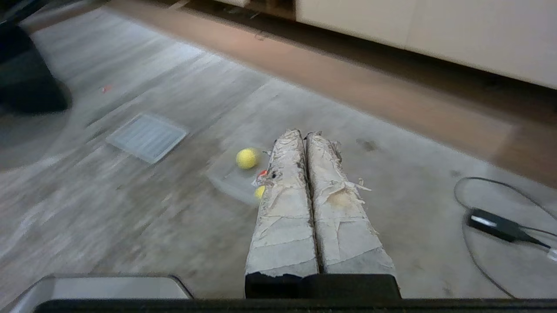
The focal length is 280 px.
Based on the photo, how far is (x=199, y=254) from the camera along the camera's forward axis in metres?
0.76

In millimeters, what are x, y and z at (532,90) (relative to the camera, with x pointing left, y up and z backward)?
(-1066, 284, -1161)

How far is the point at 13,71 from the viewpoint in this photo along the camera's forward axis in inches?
41.65

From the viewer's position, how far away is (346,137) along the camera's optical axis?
1023 mm

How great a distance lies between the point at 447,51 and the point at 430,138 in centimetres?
38.9

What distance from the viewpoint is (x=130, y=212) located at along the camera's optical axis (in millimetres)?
859

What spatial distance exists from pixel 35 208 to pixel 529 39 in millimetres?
1713

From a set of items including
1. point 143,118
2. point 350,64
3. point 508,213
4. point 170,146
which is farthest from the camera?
point 350,64

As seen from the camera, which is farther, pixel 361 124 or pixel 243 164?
pixel 361 124

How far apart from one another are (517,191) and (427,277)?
435 millimetres

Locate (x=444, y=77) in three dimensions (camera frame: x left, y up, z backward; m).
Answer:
(-0.747, 0.363, -1.253)

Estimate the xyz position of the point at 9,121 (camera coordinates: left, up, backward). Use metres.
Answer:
(1.163, 0.154, -1.192)

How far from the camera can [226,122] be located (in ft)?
3.66

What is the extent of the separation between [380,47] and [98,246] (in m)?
1.50

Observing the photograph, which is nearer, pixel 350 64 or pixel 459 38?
pixel 459 38

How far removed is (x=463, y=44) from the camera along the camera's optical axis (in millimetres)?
1052

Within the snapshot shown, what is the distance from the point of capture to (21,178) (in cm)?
97.7

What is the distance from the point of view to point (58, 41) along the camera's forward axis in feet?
5.64

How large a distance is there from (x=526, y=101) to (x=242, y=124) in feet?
3.78

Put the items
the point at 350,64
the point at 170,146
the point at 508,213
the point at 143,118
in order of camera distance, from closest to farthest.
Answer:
the point at 508,213
the point at 170,146
the point at 143,118
the point at 350,64

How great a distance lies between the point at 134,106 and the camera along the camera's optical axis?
1.22m

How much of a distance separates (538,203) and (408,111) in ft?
1.64

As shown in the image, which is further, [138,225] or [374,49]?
[374,49]
